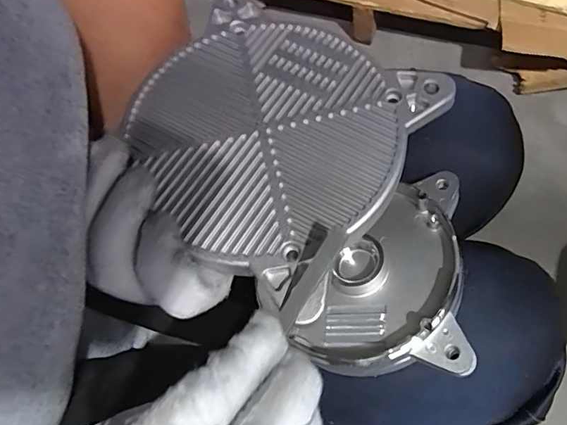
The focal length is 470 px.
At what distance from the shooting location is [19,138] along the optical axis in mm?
195

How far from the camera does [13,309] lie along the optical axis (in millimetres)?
187

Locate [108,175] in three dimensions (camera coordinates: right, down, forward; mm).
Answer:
(-73, -15, 225)

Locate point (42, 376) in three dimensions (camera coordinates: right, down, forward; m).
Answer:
(-0.086, 0.062, 0.190)

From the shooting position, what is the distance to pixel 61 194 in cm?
21.0

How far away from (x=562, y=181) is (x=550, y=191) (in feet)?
0.094

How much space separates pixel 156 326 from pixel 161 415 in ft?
0.346

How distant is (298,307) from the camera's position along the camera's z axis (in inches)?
7.60

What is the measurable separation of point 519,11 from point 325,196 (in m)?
0.653

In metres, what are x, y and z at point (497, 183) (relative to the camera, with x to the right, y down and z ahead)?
(0.181, -0.025, 0.371)

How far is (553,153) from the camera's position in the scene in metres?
0.694

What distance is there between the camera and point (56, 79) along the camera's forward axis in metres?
0.216

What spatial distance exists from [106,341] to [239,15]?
0.627 ft

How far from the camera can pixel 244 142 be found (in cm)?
23.8

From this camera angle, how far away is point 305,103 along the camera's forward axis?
0.241 metres

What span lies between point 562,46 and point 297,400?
0.697m

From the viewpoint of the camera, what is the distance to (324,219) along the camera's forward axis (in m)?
0.213

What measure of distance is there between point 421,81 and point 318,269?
113mm
